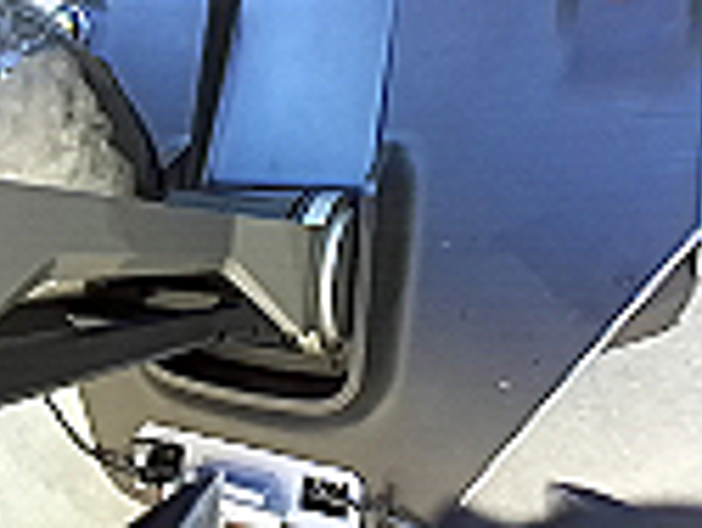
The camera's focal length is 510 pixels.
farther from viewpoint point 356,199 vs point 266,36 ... point 266,36
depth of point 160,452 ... 465mm
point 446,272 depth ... 366mm
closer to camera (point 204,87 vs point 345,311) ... point 345,311
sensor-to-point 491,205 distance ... 363mm
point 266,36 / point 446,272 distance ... 288mm
